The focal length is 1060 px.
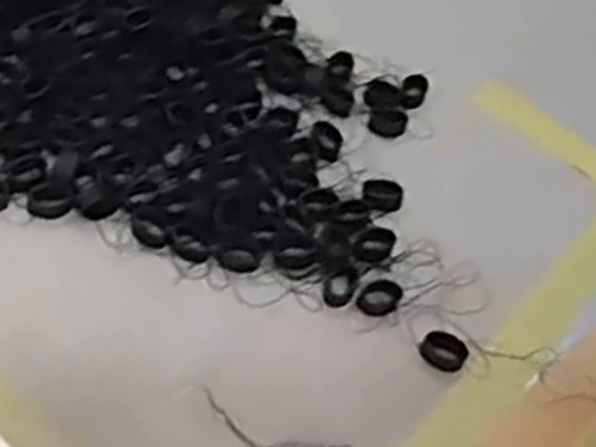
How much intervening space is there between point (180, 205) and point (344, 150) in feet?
0.335

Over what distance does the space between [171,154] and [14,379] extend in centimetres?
13.8

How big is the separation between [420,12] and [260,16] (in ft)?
0.641

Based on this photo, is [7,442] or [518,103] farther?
[518,103]

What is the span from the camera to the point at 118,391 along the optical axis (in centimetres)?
45.6

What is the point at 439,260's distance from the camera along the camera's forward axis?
522 mm

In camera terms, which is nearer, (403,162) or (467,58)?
(403,162)

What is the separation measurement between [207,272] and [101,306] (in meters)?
0.052

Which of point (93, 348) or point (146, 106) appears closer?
point (93, 348)

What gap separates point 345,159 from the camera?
55.6 cm

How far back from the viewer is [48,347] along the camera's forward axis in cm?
46.1

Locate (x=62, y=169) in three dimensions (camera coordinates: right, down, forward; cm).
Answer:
(-11.2, -2.6, 50.4)

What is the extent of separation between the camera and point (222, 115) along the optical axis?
549mm

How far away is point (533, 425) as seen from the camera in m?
0.482

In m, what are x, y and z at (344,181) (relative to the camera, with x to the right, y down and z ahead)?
(0.024, -0.022, 0.547)

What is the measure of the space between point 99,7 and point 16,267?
0.547 feet

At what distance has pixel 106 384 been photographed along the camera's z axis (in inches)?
17.99

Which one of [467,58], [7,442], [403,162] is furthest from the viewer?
[467,58]

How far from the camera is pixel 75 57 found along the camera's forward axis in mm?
548

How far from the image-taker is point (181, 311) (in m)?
0.487

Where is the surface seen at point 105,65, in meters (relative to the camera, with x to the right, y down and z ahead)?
(-0.101, -0.082, 0.549)

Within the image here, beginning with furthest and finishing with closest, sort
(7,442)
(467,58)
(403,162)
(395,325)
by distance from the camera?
(467,58) → (403,162) → (395,325) → (7,442)

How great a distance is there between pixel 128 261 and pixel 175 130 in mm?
76
